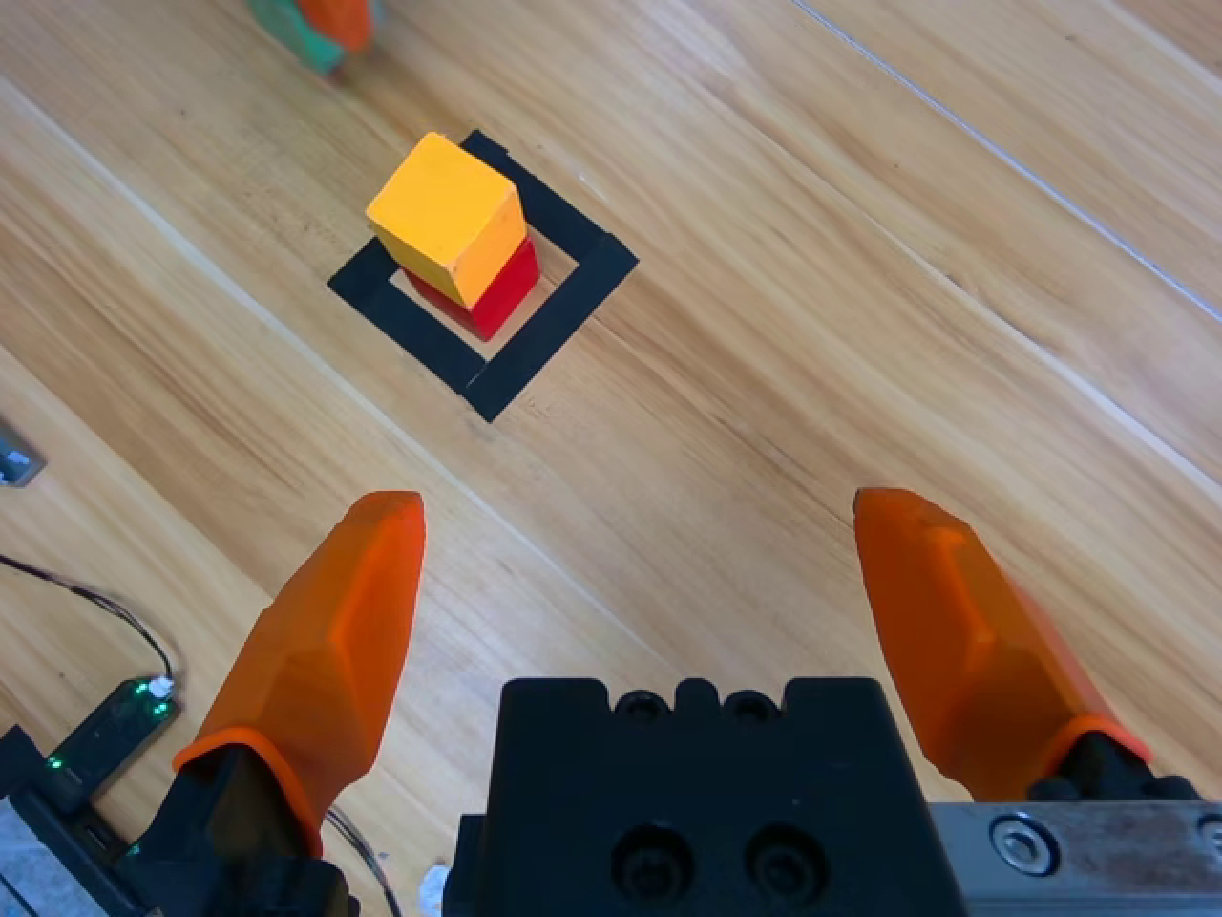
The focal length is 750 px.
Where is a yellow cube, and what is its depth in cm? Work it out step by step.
Location: (447, 218)
Edges: (393, 176), (506, 261)
Span in the image = sqrt((506 - 393)^2 + (261 - 176)^2) = 141 px
Actual span ≈ 5.0 cm
Distance = focal length * actual span / span in the image = 750 * 5.0 / 141 = 26.6 cm
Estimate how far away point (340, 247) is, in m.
0.35
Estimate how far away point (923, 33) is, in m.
0.36
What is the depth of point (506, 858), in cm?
6.5
